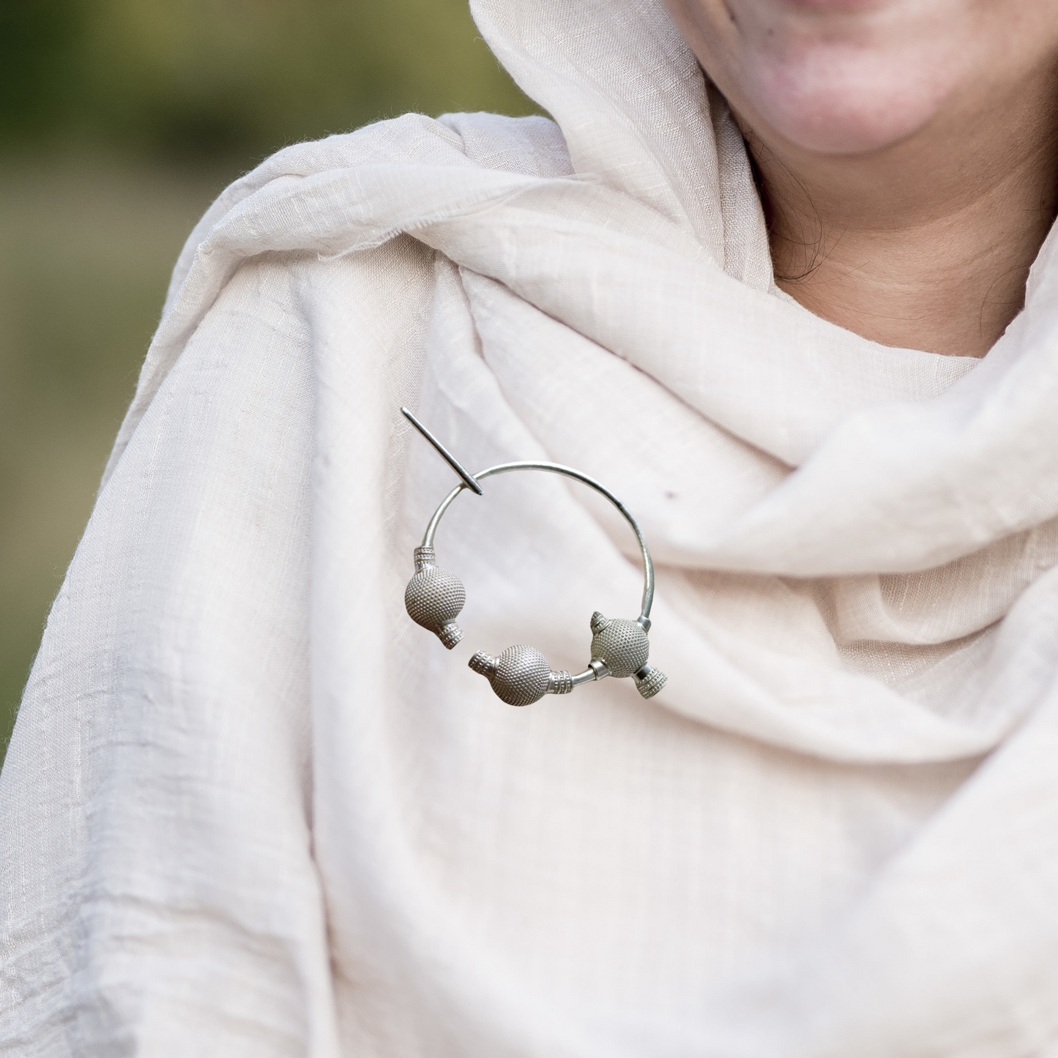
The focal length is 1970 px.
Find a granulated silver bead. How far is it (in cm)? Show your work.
Pixel: (515, 674)
Opposite edges: (470, 660), (549, 684)
Apparent span = √((549 − 470)² + (684 − 660)²) = 83 px
True span ≈ 3.0 cm
Depth = focal length × true span ÷ apparent span = 1970 × 3.0 ÷ 83 = 71.2 cm
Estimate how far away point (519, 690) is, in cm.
70.5
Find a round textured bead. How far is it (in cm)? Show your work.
Pixel: (436, 602)
Opposite edges: (422, 570), (454, 646)
Apparent span = √((454 − 422)² + (646 − 570)²) = 82 px
True span ≈ 3.0 cm
Depth = focal length × true span ÷ apparent span = 1970 × 3.0 ÷ 82 = 72.1 cm
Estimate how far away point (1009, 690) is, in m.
0.74
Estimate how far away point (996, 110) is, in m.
0.82
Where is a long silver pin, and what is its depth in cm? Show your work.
Pixel: (444, 453)
Opposite edges: (401, 406), (482, 495)
Apparent span = √((482 − 401)² + (495 − 406)²) = 120 px
True span ≈ 4.6 cm
Depth = focal length × true span ÷ apparent span = 1970 × 4.6 ÷ 120 = 75.5 cm
